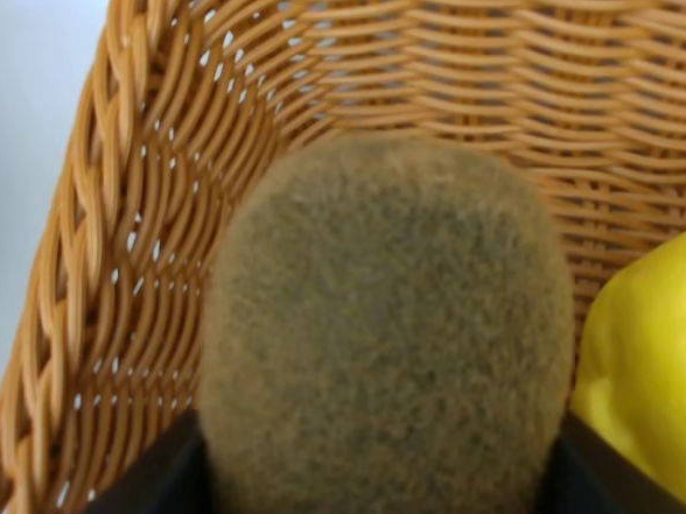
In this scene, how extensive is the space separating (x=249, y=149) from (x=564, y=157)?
88mm

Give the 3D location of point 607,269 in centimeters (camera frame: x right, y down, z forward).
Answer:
(7.5, 0.4, 20.1)

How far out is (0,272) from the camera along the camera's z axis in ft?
0.731

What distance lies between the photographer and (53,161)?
231 mm

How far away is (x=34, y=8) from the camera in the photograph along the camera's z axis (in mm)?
244

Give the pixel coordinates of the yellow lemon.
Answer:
(666,366)

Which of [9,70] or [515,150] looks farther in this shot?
[9,70]

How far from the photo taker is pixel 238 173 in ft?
0.597

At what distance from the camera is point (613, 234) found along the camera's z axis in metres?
0.200

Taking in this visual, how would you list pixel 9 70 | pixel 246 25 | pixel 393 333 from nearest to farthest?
1. pixel 393 333
2. pixel 246 25
3. pixel 9 70

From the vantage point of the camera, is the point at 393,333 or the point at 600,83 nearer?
the point at 393,333

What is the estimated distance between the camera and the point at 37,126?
0.234 m

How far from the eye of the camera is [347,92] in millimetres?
193

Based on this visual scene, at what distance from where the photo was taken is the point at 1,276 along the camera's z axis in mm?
222

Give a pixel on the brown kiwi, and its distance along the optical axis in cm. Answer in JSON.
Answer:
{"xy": [380, 331], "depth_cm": 9.0}

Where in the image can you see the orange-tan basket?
(131, 213)

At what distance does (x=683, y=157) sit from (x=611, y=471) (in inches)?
5.04

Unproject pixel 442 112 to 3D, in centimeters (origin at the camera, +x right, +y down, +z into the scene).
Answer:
(2.8, -4.0, 19.5)

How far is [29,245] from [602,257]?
17.4 centimetres
